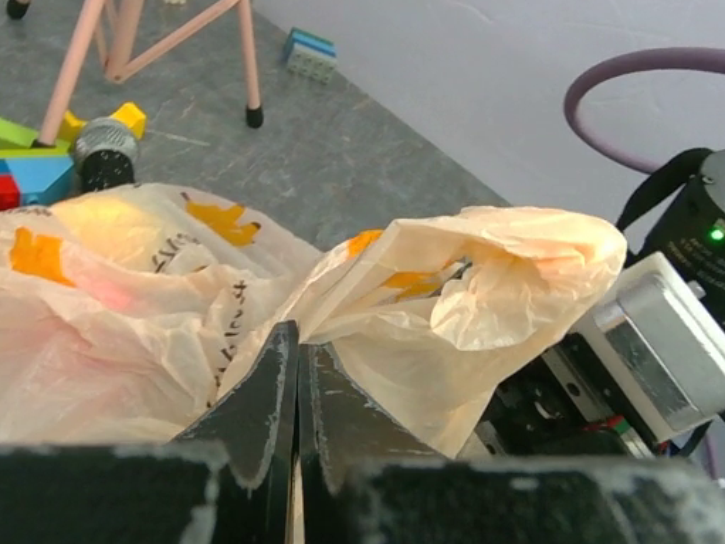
Operator: What depth does the camera see the spot at pixel (327,378) at (m)? Use a full sentence.
Robot: From the lens, the spot at pixel (327,378) is about 0.106 meters away.
Operator: Which is nearer in depth, the spot at pixel (4,257) or the spot at pixel (216,124)? Use a full sentence.
Robot: In the depth comparison of the spot at pixel (4,257) and the spot at pixel (216,124), the closer one is the spot at pixel (4,257).
Operator: Give an estimate of the distance between the spot at pixel (327,378) and the spot at pixel (216,124). (Unit: m) Use a full sentence.
Robot: The distance from the spot at pixel (327,378) to the spot at pixel (216,124) is 0.580 meters.
Operator: distance the spot at pixel (653,186) and the spot at pixel (4,257)
(Unit: m) Use a full sentence.
Robot: The direct distance between the spot at pixel (653,186) and the spot at pixel (4,257) works out to 0.274 meters.
Operator: Please report the distance between the lens and the spot at pixel (653,186). (Unit: m) Use a full sentence.
Robot: The estimated depth of the spot at pixel (653,186) from the camera is 0.277 meters.
